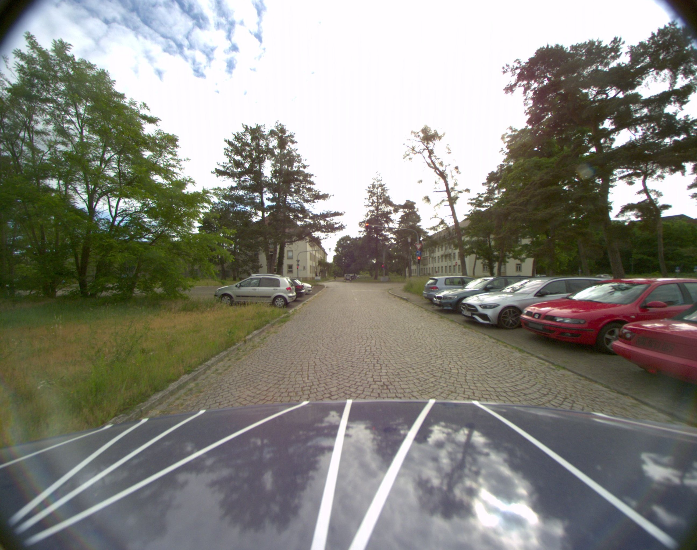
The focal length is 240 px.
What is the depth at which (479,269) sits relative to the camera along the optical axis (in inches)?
2392

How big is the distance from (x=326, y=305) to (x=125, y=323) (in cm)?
810

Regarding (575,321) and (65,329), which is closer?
(575,321)

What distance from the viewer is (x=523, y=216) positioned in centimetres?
1217

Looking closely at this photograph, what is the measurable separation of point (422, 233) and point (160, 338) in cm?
4510

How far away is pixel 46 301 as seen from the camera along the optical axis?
9522 millimetres

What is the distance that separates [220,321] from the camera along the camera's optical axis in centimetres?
727

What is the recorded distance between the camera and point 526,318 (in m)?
6.04

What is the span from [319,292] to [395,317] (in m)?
15.1

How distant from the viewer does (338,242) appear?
72.2 meters

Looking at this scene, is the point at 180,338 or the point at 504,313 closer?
the point at 180,338

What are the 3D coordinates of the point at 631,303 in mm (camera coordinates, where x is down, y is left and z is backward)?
(606, -6584, -5724)

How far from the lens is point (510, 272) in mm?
60884

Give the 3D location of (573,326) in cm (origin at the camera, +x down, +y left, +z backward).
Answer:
(96, -438, -478)

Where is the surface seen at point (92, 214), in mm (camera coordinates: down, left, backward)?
(-2476, 10046, -9535)

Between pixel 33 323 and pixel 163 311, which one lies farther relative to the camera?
pixel 163 311

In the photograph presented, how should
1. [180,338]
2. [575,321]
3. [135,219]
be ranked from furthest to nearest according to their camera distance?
[135,219], [180,338], [575,321]

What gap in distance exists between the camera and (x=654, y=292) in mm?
4890

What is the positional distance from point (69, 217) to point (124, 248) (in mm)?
1559

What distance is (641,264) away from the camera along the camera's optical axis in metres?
74.2

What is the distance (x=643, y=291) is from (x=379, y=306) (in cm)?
885

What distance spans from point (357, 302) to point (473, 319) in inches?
308

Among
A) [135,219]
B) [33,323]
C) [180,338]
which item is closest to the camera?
[180,338]
